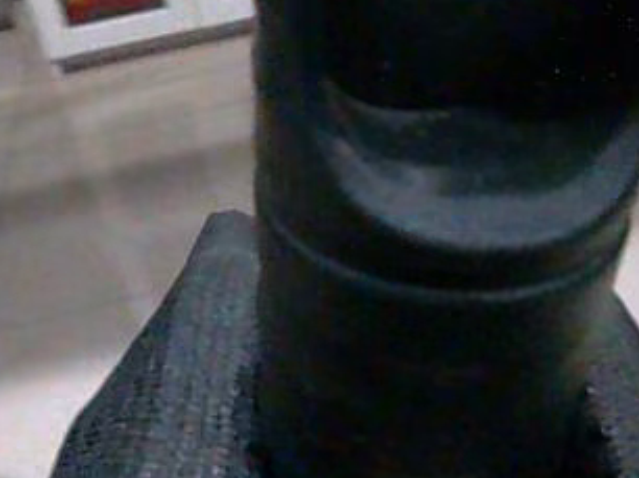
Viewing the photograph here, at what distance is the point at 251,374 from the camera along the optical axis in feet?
0.22

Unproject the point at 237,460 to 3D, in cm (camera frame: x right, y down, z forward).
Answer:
(-0.6, 1.5, 6.0)

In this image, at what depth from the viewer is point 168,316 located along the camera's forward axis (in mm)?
73

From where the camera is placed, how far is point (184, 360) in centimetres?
6.7

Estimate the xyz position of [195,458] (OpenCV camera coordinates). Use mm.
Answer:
(-8, 15, 59)

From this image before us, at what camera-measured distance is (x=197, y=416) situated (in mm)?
62

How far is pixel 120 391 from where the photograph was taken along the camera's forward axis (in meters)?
0.07

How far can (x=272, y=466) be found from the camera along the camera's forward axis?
6.4 centimetres

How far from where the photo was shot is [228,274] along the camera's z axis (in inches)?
3.02

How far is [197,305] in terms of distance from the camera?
0.239ft

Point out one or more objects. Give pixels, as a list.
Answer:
- black forked dustpan handle (454, 203)
